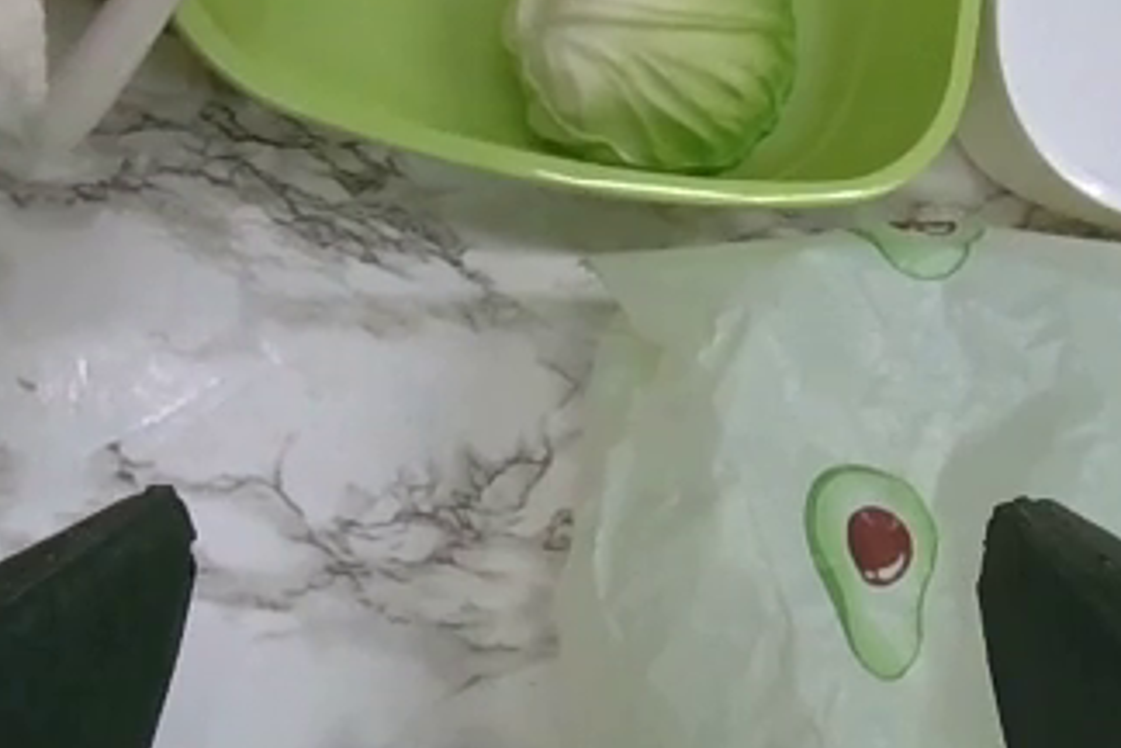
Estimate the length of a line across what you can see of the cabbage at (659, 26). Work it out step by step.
Real size ≈ 9.5 cm
Endpoints: (506, 17), (793, 35)
Size in pixels = √((793 - 506)² + (35 - 17)²) = 288 px
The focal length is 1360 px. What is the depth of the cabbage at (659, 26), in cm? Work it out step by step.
Distance from the camera = focal length · real size / size in pixels = 1360 · 9.5 / 288 = 44.9 cm
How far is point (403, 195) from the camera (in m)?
0.481
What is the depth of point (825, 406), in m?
0.381
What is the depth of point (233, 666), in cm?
44.6
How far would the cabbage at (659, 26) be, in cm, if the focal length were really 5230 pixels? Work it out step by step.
Distance from the camera = focal length · real size / size in pixels = 5230 · 9.5 / 288 = 172.5 cm
